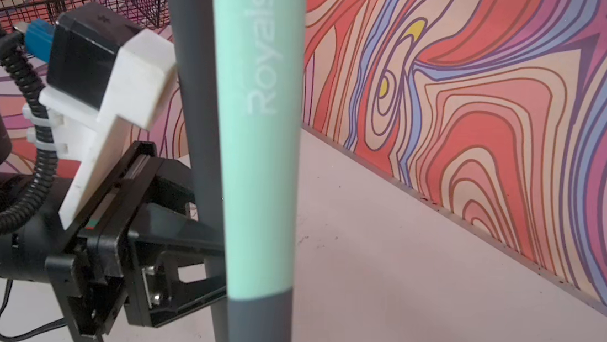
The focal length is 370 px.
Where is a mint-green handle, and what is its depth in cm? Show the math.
Pixel: (250, 67)
Endpoints: (217, 66), (302, 66)
Apparent size = 302 − 217 = 85 px
Real size ≈ 1.2 cm
Distance = focal length × real size / apparent size = 370 × 1.2 / 85 = 5.2 cm
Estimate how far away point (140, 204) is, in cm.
19.0
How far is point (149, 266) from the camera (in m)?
0.19
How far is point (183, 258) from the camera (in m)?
0.21
